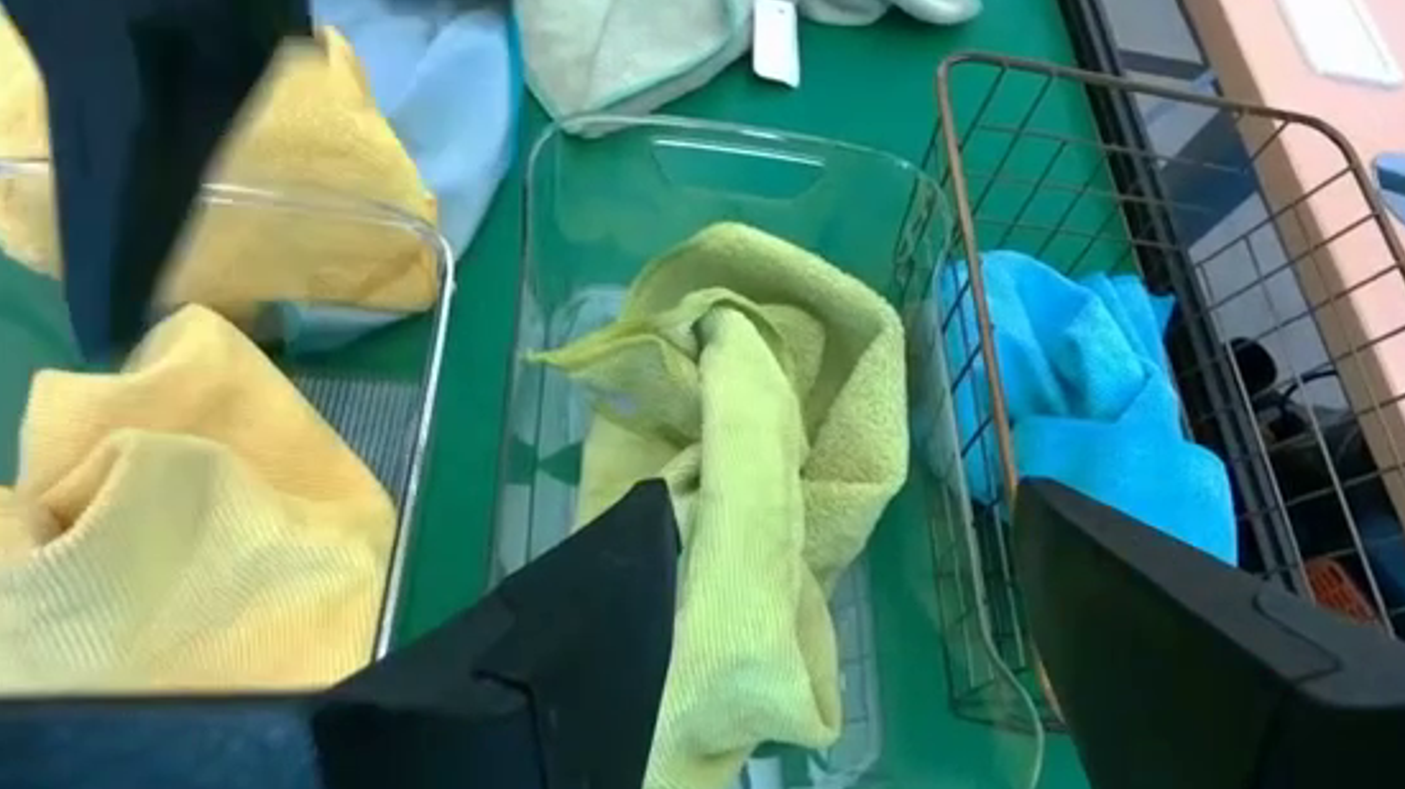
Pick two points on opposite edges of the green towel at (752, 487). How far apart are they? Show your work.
Real size ≈ 21.1 cm
Endpoints: (695, 234), (812, 747)
Apparent size = √((812 - 695)² + (747 - 234)²) = 526 px
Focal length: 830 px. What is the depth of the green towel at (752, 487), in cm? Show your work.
Distance from the camera = focal length · real size / apparent size = 830 · 21.1 / 526 = 33.3 cm
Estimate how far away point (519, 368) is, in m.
0.384
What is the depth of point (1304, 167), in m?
0.573
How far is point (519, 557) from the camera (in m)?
0.350
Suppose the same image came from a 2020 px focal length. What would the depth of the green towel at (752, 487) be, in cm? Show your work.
Distance from the camera = focal length · real size / apparent size = 2020 · 21.1 / 526 = 81.0 cm
